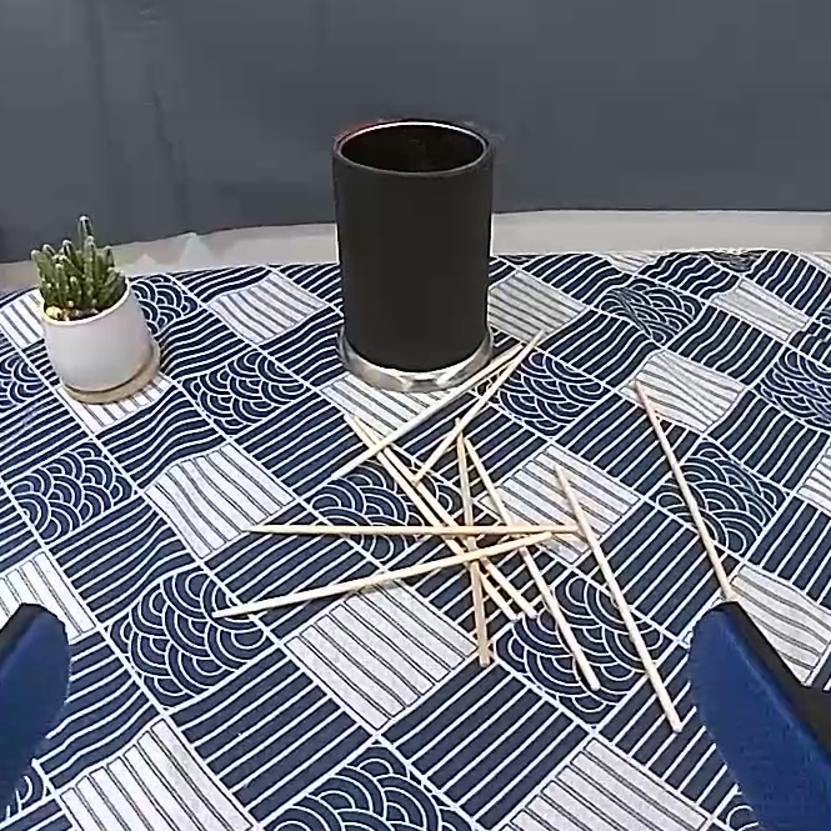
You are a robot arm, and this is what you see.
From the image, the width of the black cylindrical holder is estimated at 3.9 inches.
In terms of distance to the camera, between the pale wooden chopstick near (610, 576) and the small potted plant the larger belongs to the small potted plant.
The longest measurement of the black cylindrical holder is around 7.5 inches.
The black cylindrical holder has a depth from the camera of 17.8 inches.
